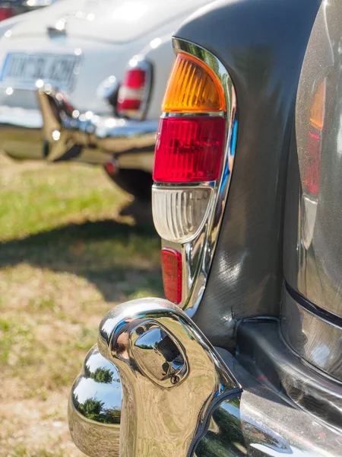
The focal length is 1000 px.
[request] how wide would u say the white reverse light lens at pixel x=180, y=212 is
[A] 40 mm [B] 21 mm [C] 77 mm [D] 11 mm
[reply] [C]
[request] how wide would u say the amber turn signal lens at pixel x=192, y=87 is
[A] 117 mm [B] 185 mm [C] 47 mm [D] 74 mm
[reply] [D]
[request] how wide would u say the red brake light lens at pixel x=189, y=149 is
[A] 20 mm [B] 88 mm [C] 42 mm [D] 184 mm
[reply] [B]
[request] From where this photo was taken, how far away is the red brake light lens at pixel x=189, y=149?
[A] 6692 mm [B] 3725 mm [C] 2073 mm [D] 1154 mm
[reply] [D]
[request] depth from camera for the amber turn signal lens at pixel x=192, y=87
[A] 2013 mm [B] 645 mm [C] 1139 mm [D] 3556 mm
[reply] [C]
